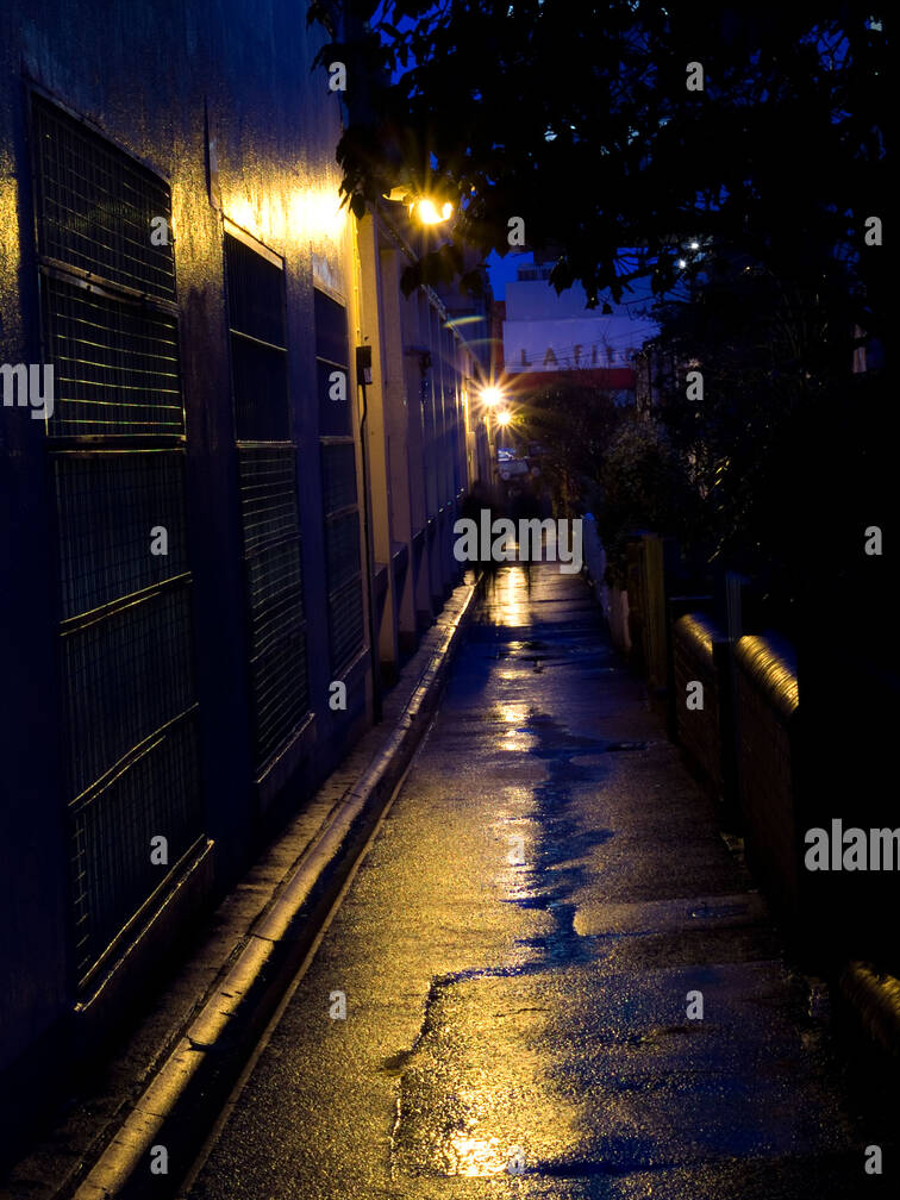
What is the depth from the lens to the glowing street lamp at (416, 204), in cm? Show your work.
Opposite edges: (385, 195), (452, 219)
Real size across the line of sight ≈ 40.2 cm
Apparent size = √((452 - 385)² + (219 - 195)²) = 71 px
Focal length ≈ 1680 px
Distance = focal length × real size / apparent size = 1680 × 40.2 / 71 = 951.2 cm
